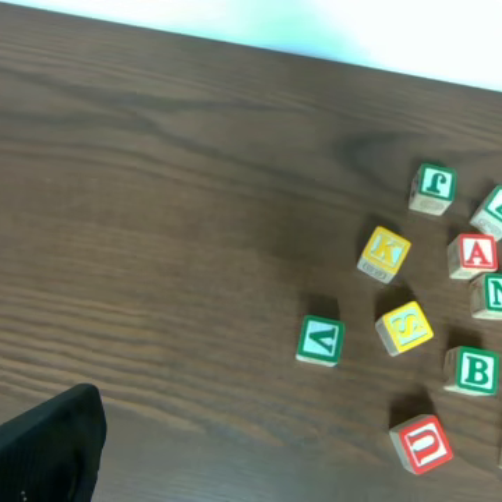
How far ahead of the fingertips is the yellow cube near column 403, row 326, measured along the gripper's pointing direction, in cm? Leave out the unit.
21
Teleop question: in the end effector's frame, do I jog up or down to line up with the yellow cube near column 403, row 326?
down
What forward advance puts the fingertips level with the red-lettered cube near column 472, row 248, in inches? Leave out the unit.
10
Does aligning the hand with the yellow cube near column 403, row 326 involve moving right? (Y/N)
Y
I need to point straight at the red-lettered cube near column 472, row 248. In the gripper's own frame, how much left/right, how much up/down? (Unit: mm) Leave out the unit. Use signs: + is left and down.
(-121, 84)
